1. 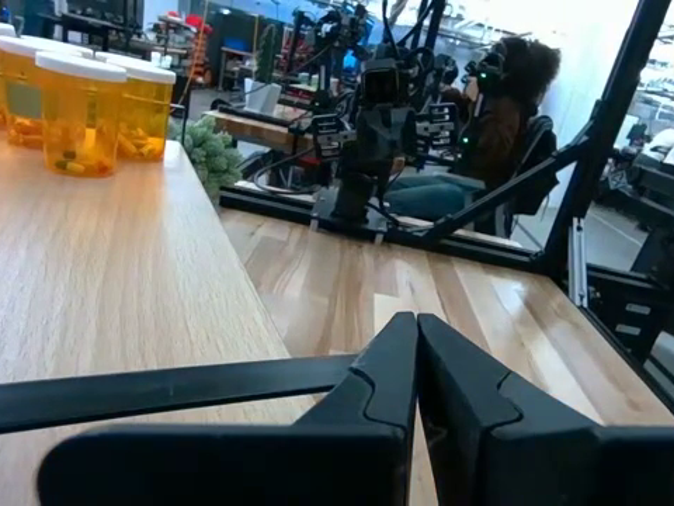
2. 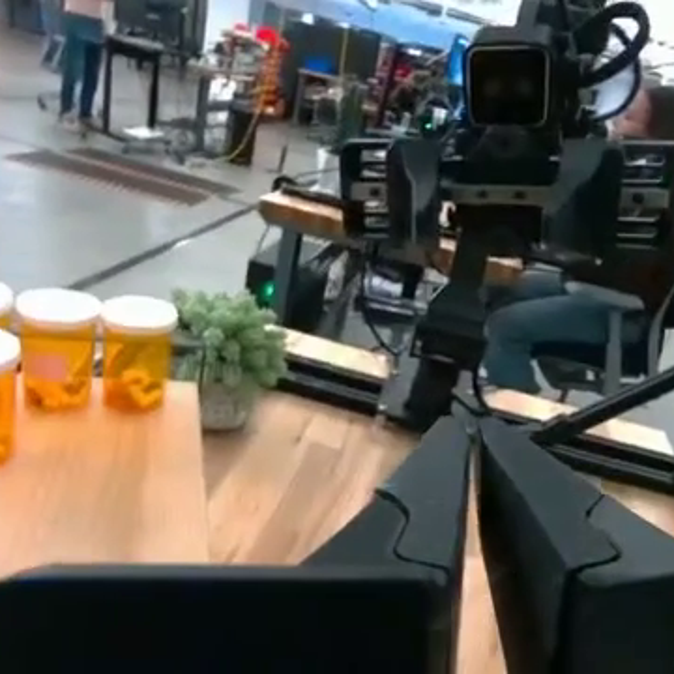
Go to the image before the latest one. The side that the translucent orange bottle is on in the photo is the left.
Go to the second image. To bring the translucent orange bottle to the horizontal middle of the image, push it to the right.
